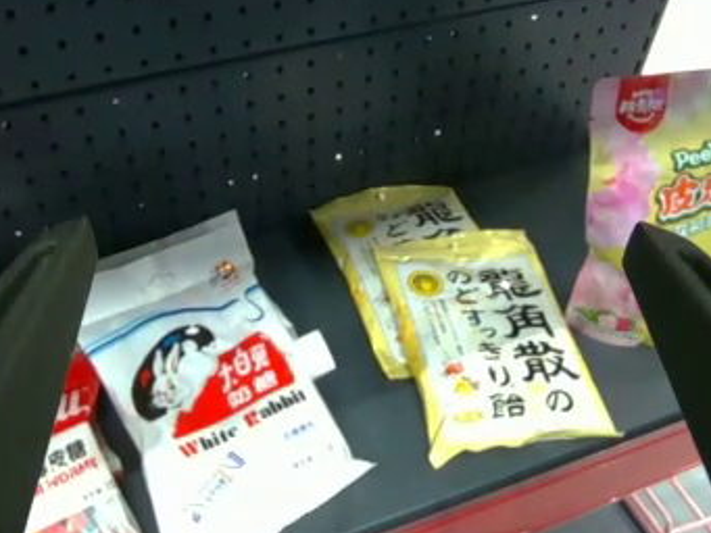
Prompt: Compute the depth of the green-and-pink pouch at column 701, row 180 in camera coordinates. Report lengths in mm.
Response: 461

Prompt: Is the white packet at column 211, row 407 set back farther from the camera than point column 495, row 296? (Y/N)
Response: N.

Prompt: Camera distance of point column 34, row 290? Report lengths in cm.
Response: 10.3

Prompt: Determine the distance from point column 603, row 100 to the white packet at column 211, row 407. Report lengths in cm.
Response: 31.6

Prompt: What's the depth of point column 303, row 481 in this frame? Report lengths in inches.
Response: 16.8

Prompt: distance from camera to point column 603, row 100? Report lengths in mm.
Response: 439

